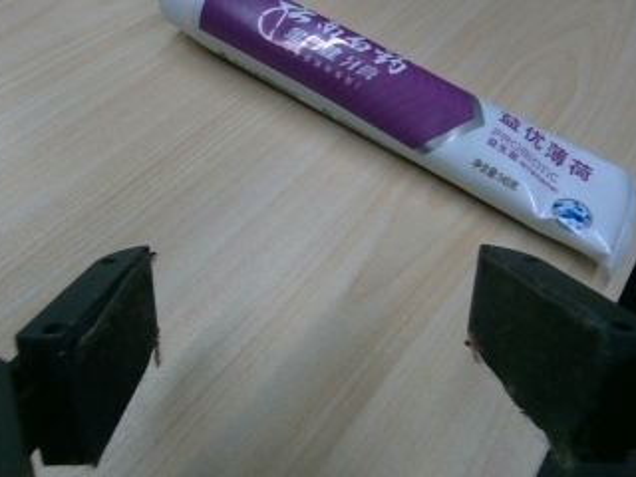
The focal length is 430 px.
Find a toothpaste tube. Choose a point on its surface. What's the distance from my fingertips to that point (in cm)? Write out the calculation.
Where the fingertips would meet: at (317, 267), depth ~ 11.4 cm
Toothpaste tube: at (533, 173), depth ~ 14.8 cm
Forward = object depth - fingertip depth = 14.8 - 11.4 = 3.4 cm
Right of the fingertips ~ 7.8 cm
Down from the fingertips ~ -3.0 cm
Total distance = sqrt(forward**2 + right**2 + down**2) = sqrt(3.4**2 + 7.8**2 + (-3.0)**2) = 9.0 cm
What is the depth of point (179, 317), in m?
0.129
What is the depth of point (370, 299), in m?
0.137
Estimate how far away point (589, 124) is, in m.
0.186
